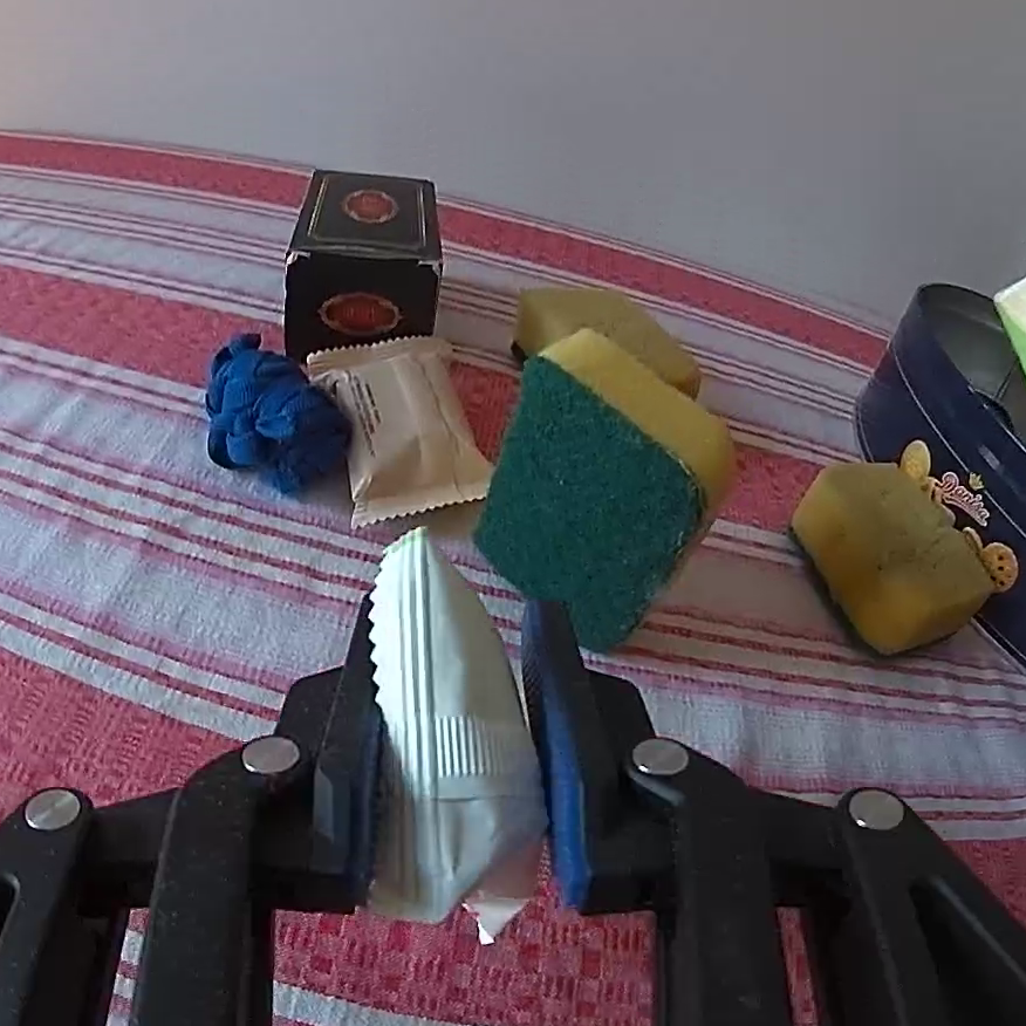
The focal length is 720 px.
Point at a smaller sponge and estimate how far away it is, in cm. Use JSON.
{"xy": [888, 553], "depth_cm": 20.0}
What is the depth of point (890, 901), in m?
0.048
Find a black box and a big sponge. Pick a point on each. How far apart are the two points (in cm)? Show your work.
Black box: pixel (367, 240), depth ≈ 24.9 cm
Big sponge: pixel (614, 467), depth ≈ 16.1 cm
Gap across the image ≈ 10.2 cm
Depth gap = 24.9 - 16.1 = 8.8 cm
Total distance = √(gap across the image² + depth gap²) = √(10.2² + 8.8²) = 13.5 cm
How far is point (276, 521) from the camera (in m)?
0.206
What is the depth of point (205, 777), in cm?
7.1
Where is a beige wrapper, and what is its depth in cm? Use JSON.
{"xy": [412, 457], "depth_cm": 21.4}
